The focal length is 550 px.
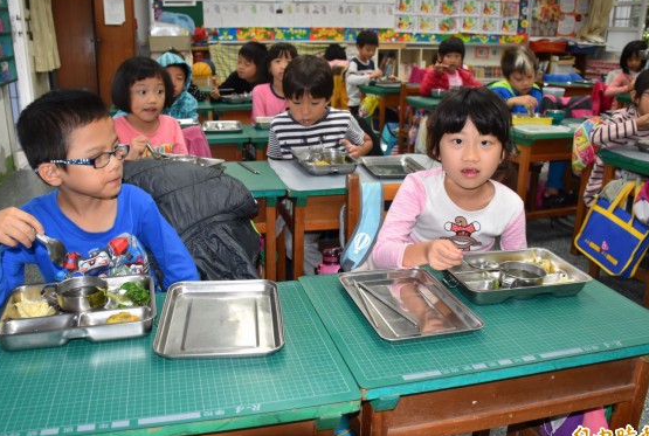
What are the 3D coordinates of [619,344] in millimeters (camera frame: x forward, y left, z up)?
(1079, -578, -248)

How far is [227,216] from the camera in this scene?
169cm

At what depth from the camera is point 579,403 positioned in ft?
3.73

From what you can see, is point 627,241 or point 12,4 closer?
point 627,241

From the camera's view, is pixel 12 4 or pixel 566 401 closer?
pixel 566 401

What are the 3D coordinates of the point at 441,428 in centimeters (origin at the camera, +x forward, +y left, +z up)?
(105, -22, -40)

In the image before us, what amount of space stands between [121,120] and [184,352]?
198 cm

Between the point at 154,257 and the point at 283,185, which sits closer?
the point at 154,257

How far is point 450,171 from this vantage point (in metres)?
1.57

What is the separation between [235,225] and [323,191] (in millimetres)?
630

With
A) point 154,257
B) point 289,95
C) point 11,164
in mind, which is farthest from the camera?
point 11,164

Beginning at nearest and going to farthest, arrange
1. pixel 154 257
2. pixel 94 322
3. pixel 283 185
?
pixel 94 322
pixel 154 257
pixel 283 185

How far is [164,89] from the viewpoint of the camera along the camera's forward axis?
8.64 ft

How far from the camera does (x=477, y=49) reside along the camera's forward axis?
8.81 m

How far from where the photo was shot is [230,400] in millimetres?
887

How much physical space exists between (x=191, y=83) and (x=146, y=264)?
373 cm

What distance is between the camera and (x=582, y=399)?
114cm

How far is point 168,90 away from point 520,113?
2.43 m

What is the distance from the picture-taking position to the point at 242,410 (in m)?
0.87

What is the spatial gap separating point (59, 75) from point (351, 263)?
7181 millimetres

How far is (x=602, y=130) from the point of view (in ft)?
9.78

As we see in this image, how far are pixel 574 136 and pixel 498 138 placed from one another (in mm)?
1969

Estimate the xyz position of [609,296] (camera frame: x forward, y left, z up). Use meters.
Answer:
(1.28, -0.66, -0.18)
